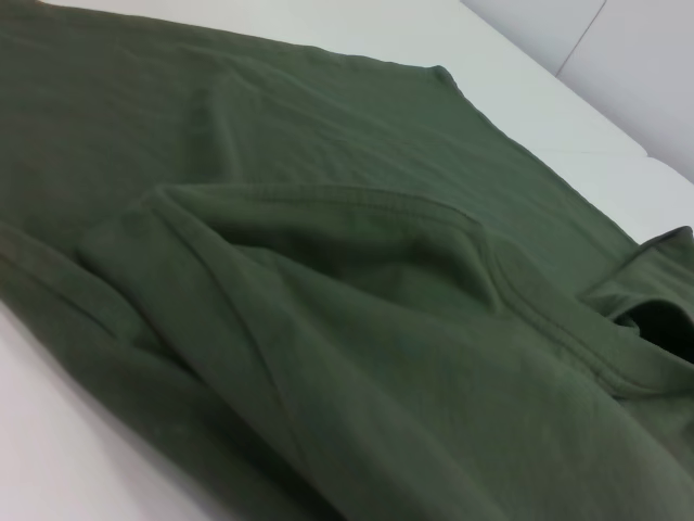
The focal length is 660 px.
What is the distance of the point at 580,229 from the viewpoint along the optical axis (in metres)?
0.504

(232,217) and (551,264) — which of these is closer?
(232,217)

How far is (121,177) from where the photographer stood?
0.315 metres

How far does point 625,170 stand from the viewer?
0.706 metres

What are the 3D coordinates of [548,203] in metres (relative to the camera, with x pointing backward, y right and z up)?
(-0.516, 0.161, 0.048)

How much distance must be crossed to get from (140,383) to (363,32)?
1.760 feet

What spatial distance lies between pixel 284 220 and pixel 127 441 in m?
0.148

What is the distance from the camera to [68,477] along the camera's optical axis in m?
0.195

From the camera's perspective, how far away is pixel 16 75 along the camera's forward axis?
13.53 inches

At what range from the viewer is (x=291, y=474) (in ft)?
0.744

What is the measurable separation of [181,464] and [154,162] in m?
0.173

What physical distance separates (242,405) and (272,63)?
0.325 m

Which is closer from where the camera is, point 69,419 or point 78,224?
point 69,419

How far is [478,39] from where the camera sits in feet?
2.888

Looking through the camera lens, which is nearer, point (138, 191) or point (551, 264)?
point (138, 191)

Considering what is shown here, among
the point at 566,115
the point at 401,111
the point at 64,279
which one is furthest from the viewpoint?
the point at 566,115

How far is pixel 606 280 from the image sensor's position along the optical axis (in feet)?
1.502

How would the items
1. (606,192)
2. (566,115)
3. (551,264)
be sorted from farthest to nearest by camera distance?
(566,115) > (606,192) > (551,264)

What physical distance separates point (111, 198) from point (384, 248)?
0.137 m

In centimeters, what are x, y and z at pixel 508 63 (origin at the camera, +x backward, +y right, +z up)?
(-85.1, 21.5, 25.8)

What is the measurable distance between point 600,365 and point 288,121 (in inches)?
9.44

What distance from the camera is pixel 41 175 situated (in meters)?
0.293

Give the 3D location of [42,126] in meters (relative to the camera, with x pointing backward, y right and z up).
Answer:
(-0.320, -0.142, 0.066)
